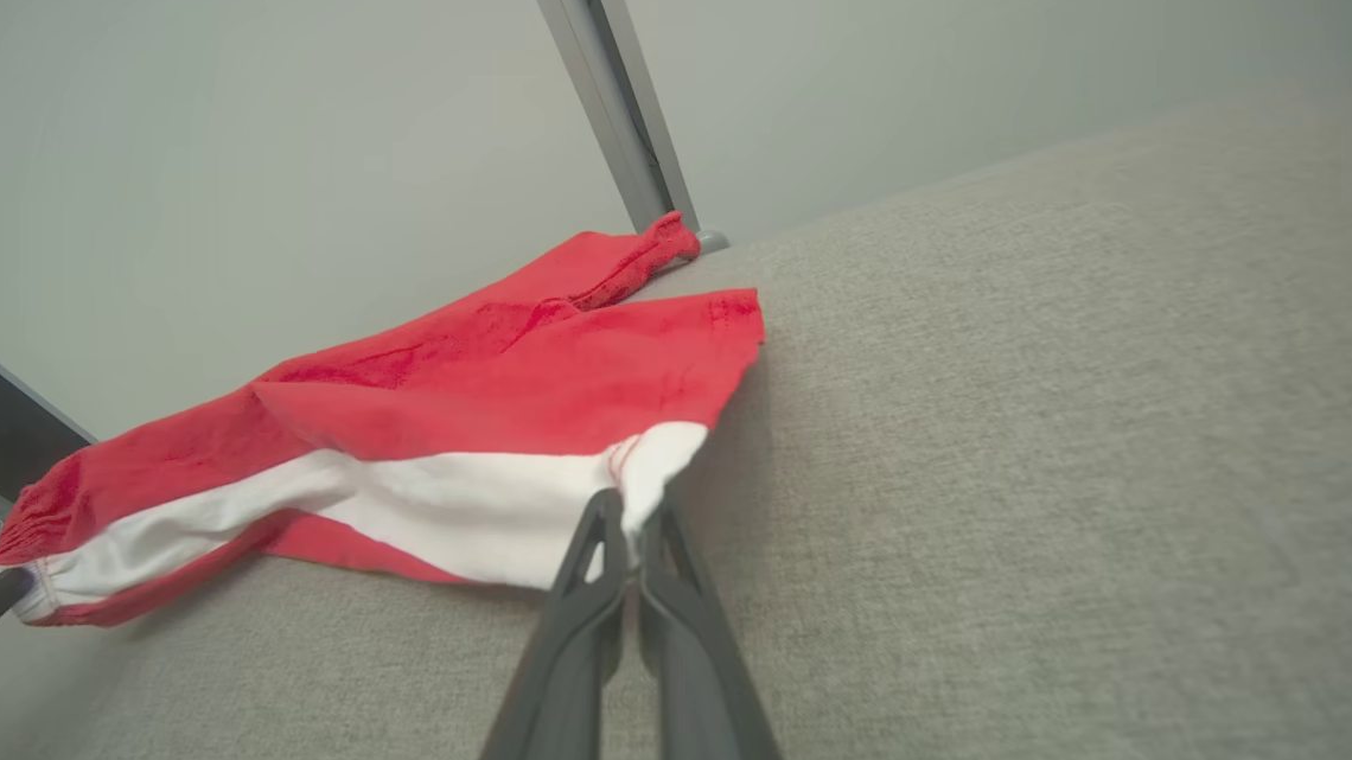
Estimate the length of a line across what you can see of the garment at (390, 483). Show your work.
True span: about 28.1 cm
Opposite edges: (68, 623), (761, 324)
Span in pixels = sqrt((761 - 68)^2 + (623 - 324)^2) = 755 px
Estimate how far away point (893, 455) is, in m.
0.15
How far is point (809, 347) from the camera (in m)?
0.20
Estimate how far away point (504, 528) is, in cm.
15.3
